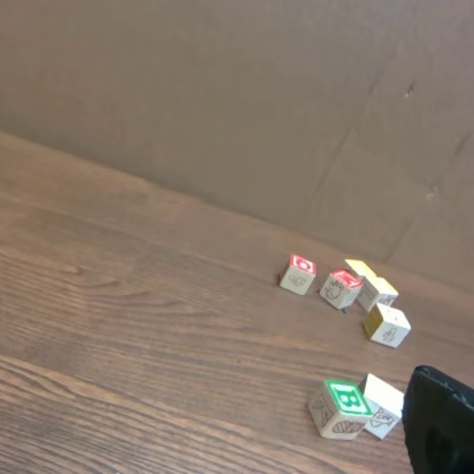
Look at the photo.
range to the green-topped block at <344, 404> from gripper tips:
26.5cm
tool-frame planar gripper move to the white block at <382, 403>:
right by 16.0cm, then down by 18.5cm
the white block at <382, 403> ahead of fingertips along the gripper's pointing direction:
16.6cm
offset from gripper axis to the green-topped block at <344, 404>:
right by 12.5cm, then down by 17.4cm
